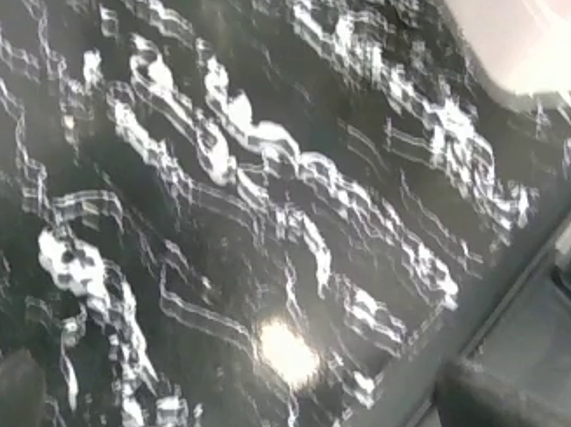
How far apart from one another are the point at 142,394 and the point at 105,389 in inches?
0.80

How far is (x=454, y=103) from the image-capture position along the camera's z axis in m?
0.58

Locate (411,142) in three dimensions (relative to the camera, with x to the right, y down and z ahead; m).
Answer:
(0.096, -0.054, 0.540)

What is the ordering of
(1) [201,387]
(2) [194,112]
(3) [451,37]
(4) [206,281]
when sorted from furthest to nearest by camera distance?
1. (3) [451,37]
2. (2) [194,112]
3. (4) [206,281]
4. (1) [201,387]

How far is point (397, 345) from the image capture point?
1.449 ft

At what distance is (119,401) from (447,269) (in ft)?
0.82

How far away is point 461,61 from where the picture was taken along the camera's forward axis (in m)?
0.61

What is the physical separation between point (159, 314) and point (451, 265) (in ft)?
0.71

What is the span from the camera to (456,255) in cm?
49.8

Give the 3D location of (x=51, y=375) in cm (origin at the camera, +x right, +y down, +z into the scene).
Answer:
(-12.7, 8.8, 35.5)

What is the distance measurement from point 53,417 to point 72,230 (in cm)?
11.3

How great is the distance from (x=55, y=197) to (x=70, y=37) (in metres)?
0.13

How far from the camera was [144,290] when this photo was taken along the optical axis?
1.311ft

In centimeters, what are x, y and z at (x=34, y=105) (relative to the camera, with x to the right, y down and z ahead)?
(-16.2, -6.9, 43.8)

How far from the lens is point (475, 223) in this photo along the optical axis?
0.52 meters

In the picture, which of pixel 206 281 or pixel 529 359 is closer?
pixel 206 281

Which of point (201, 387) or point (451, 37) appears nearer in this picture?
point (201, 387)

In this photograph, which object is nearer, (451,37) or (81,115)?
(81,115)

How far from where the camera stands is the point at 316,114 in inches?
20.47

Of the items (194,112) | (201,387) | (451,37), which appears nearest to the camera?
(201,387)

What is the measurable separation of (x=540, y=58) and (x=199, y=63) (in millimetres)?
284

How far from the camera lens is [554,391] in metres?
0.46

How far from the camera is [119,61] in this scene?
481mm
